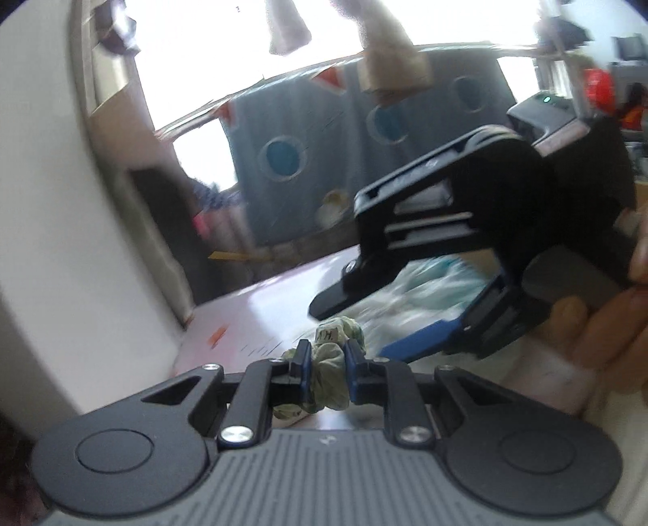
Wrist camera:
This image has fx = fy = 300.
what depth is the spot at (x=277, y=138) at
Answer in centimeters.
~140.8 centimeters
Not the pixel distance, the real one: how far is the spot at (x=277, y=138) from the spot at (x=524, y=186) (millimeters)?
~1502 millimeters
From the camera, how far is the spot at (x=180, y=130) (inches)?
~57.6 inches
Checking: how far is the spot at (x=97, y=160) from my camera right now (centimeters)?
~46.7 centimeters
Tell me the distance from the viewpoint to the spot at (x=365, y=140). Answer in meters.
~1.439 meters
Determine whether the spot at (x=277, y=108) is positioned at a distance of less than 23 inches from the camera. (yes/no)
no
